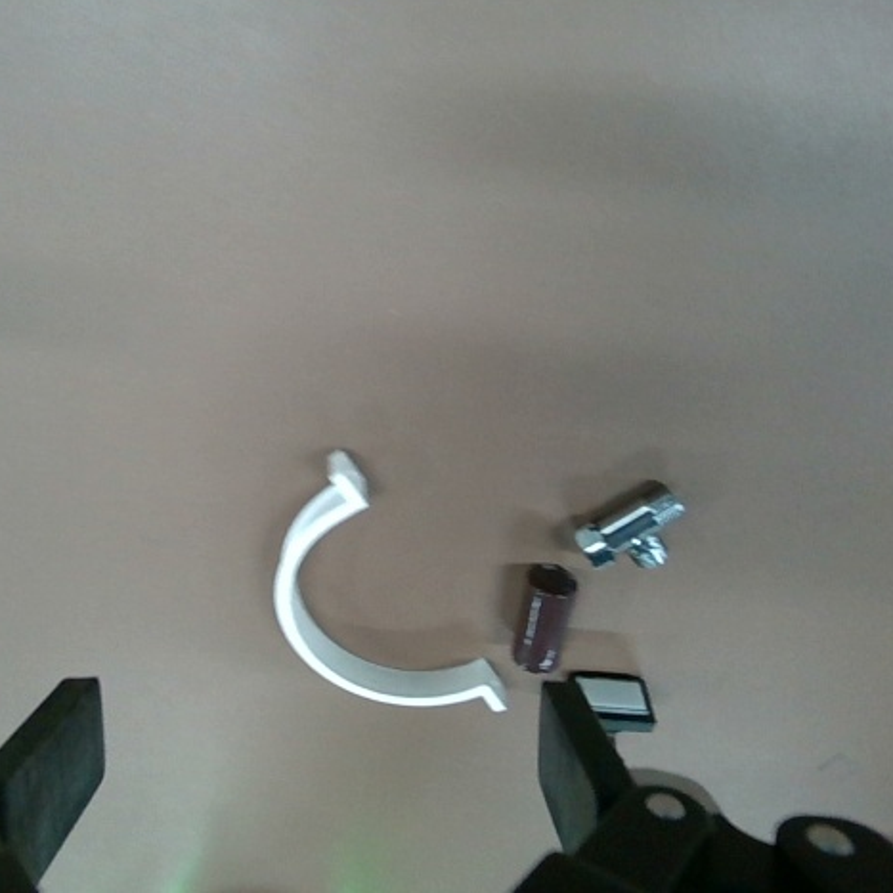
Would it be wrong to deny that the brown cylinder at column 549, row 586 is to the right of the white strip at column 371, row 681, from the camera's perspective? Yes.
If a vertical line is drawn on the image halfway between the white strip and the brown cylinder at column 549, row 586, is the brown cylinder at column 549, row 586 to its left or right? Right.
